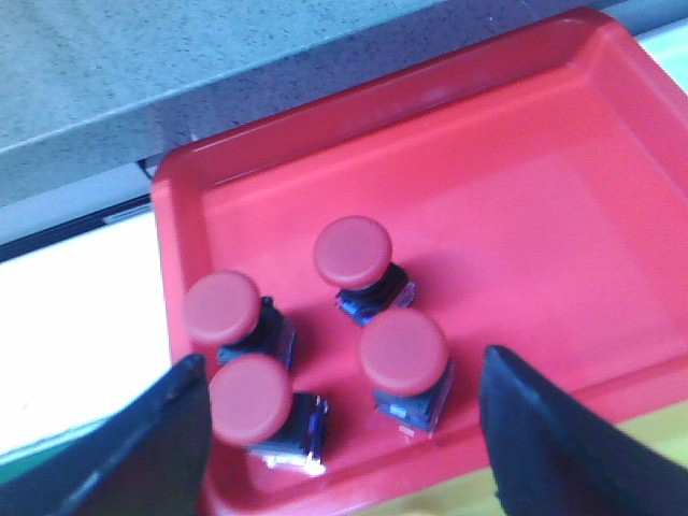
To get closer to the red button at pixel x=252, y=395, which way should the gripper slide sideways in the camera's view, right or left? Left
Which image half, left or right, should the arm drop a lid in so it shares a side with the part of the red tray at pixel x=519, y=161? Right
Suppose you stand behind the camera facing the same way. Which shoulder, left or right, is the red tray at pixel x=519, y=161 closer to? Right
